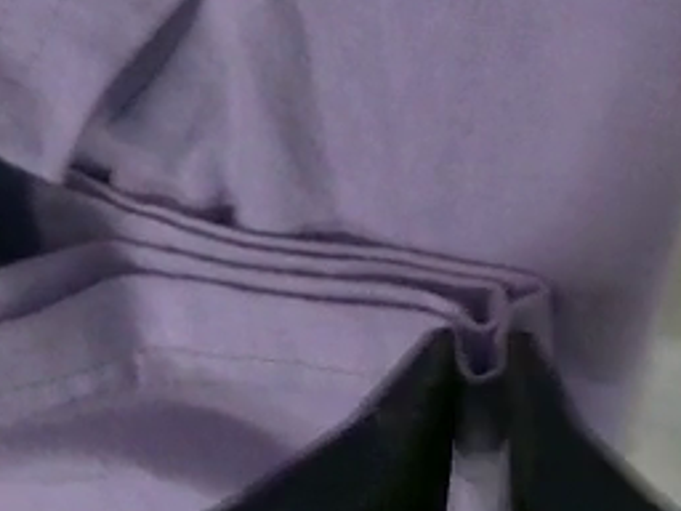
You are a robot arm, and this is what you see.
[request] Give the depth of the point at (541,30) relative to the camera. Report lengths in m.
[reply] The camera is separated from the point at (541,30) by 0.130 m.
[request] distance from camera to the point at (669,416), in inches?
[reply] The point at (669,416) lies at roughly 6.1 in from the camera.
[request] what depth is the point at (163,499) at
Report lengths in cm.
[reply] In this image, the depth of the point at (163,499) is roughly 18.8 cm.
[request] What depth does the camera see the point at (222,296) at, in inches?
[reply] The range from the camera to the point at (222,296) is 6.7 in.
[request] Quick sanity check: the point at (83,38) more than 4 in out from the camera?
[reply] yes
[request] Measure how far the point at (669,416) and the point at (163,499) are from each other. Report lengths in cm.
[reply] Measured in 3D, the distance from the point at (669,416) to the point at (163,499) is 8.8 cm.
